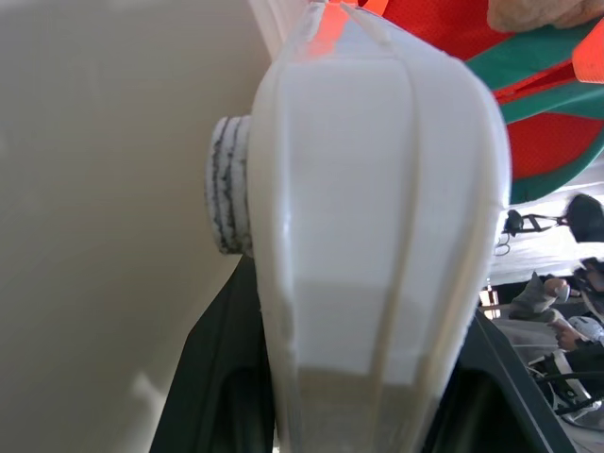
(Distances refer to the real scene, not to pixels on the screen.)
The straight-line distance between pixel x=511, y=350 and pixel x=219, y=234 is 5.5cm.
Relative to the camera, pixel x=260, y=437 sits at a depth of 6.3cm.
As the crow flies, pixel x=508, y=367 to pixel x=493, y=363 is 0.3cm.
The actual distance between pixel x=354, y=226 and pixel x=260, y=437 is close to 4.0cm.
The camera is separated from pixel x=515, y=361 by 6.3cm.
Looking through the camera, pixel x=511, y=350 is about 6.5cm away.
